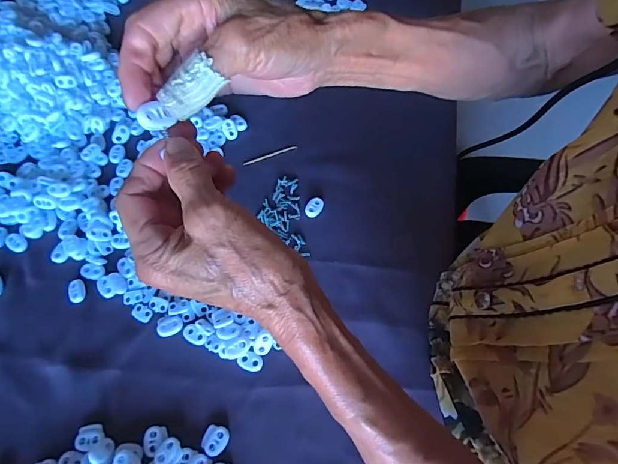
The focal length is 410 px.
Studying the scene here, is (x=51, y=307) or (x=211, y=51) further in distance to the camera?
(x=51, y=307)

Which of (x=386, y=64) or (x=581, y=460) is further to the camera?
(x=386, y=64)

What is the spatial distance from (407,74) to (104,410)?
1.183 ft

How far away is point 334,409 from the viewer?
0.693 ft

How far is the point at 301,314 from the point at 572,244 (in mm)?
180

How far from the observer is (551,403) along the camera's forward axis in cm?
22.6

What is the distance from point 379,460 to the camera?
0.212 metres

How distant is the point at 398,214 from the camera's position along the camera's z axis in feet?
1.422

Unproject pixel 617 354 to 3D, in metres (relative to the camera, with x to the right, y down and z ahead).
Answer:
(0.155, 0.061, 0.200)

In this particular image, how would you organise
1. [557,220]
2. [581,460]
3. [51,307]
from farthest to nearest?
[51,307] > [557,220] > [581,460]

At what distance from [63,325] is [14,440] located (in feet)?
0.308

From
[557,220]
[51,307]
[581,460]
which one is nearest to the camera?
[581,460]

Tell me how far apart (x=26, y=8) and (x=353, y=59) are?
49.2cm

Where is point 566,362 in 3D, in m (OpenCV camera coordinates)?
(0.149, 0.075, 0.232)

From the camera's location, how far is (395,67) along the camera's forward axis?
28.4cm

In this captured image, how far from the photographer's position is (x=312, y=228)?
415 millimetres

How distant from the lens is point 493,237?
1.063 ft

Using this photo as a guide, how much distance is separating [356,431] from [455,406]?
0.506 feet

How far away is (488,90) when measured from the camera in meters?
0.332

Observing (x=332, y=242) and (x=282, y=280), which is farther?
(x=332, y=242)

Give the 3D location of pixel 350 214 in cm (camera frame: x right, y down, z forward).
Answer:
(4.4, -1.8, 42.4)

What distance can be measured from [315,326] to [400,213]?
0.835ft

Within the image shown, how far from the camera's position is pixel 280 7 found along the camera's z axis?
222mm
